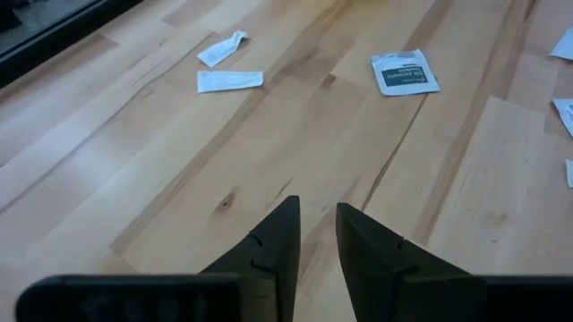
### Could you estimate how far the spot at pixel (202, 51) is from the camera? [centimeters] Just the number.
29.8

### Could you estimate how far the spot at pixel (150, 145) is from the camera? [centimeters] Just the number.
23.4

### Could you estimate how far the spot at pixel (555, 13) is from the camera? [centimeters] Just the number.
29.8

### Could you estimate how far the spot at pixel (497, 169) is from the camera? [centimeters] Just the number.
20.4

